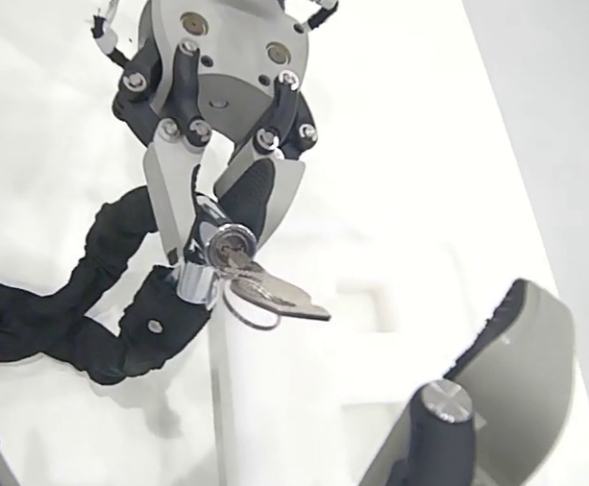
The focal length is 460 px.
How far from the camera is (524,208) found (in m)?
0.490

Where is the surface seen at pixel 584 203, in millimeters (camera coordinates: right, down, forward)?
(814, -111, 1431)

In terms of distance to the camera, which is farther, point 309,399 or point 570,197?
point 570,197

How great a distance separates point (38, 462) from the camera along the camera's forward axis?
26.6 cm

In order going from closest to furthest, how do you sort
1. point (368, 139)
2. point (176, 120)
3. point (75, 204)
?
point (176, 120) → point (75, 204) → point (368, 139)

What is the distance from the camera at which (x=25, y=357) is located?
28.5 cm

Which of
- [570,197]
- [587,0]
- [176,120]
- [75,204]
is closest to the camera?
[176,120]

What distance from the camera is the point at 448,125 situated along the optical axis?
50.7cm

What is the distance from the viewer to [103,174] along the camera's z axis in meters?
0.367

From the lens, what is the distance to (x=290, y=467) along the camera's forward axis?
289 millimetres

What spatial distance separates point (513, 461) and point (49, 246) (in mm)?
337

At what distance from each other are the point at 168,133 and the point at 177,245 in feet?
0.149

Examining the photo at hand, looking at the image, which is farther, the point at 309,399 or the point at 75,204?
the point at 75,204

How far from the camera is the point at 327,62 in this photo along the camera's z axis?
19.37 inches

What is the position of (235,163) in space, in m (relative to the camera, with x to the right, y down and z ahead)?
(-0.027, -0.034, 0.199)

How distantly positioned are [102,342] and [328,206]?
225 mm

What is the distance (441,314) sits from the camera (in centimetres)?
39.9

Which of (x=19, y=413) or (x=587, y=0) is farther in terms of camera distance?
(x=587, y=0)

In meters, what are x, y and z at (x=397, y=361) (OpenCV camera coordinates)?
(0.072, 0.088, 0.348)

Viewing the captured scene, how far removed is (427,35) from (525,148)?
1.022 meters

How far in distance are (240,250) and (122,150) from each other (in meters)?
0.265

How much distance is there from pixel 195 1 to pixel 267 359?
0.221 meters

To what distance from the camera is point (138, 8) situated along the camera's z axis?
45.0 cm
